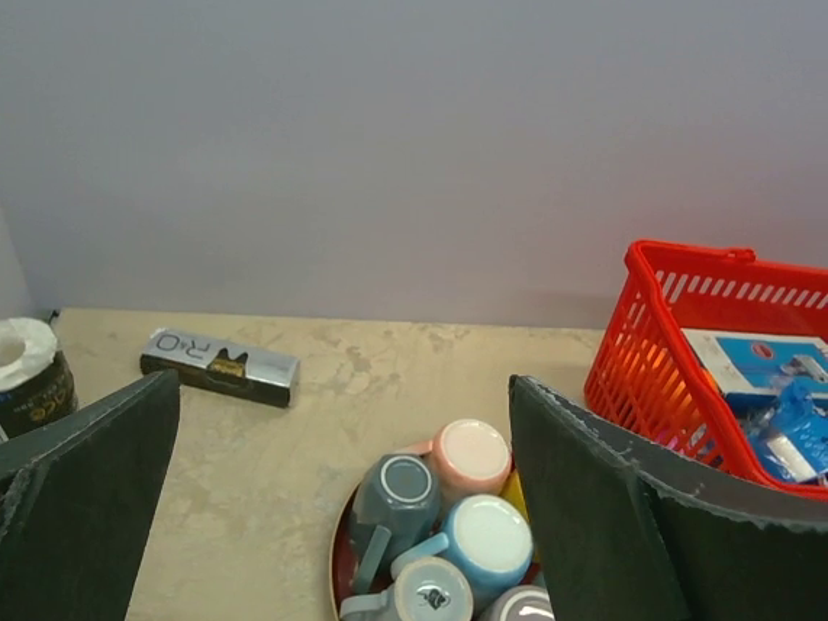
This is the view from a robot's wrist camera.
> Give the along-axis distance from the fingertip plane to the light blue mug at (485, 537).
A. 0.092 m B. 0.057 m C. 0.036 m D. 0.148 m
A. 0.092 m
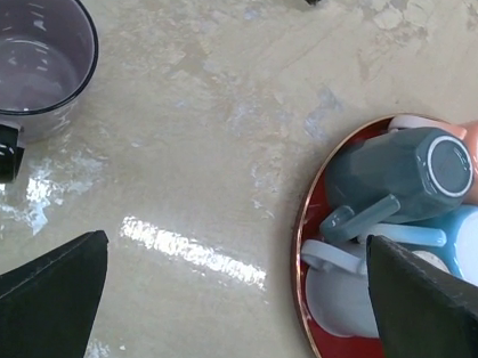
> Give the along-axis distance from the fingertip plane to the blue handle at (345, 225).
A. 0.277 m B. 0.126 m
B. 0.126 m
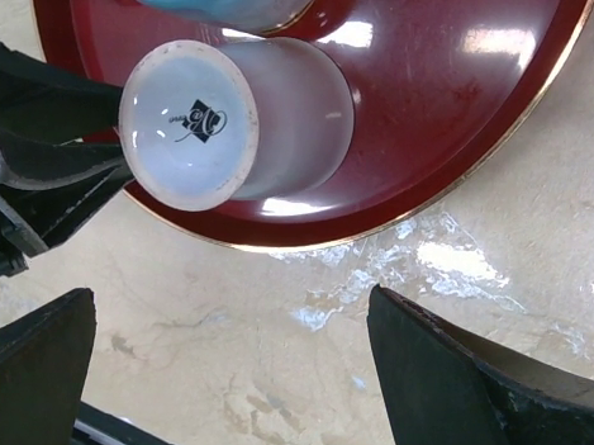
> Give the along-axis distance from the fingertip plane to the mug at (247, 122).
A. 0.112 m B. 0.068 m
B. 0.068 m
